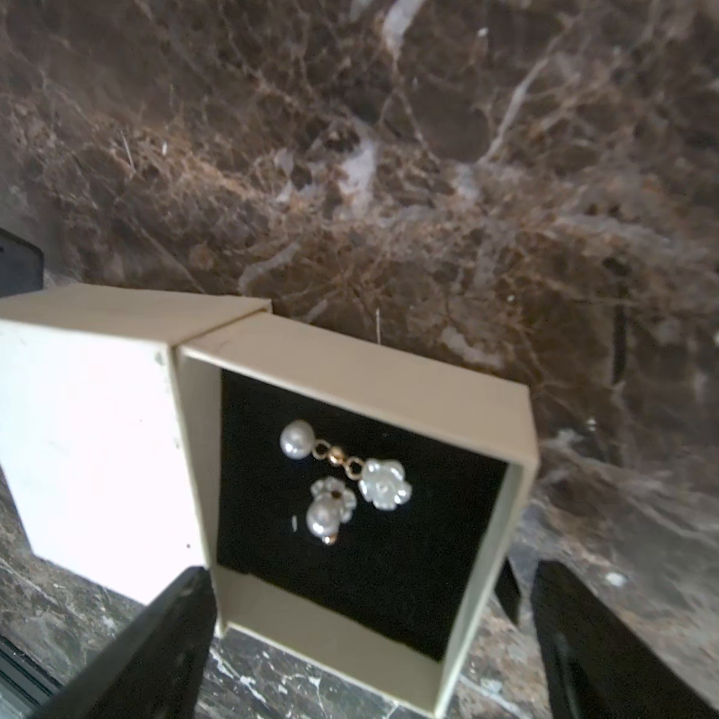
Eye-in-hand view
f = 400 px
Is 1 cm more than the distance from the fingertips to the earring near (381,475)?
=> no
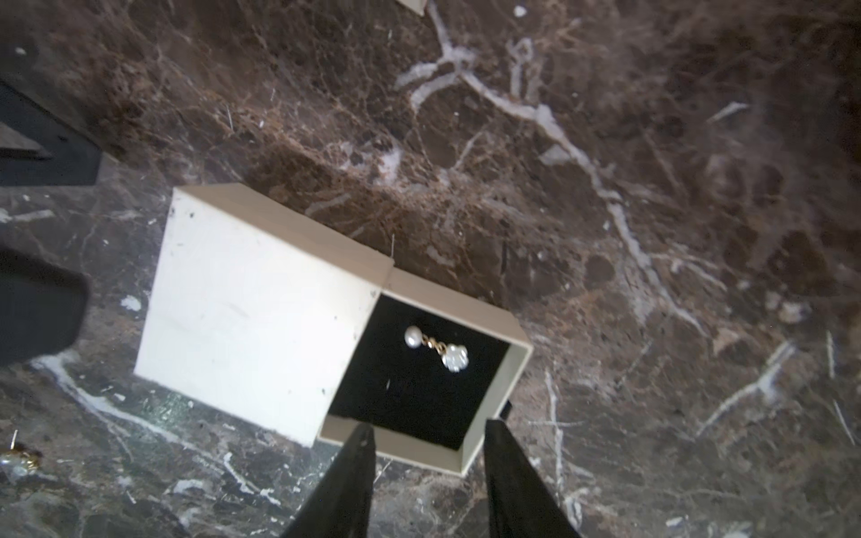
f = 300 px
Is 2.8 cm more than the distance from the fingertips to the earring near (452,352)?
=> no
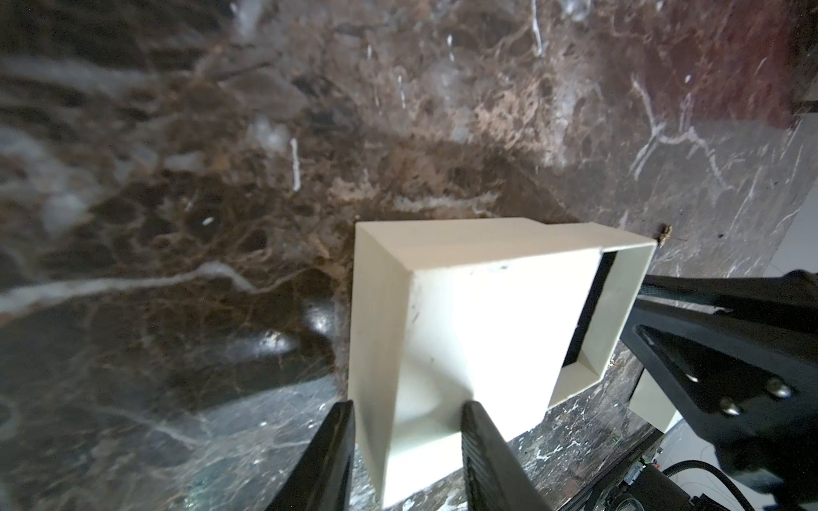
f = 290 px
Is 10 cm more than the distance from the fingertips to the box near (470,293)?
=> yes
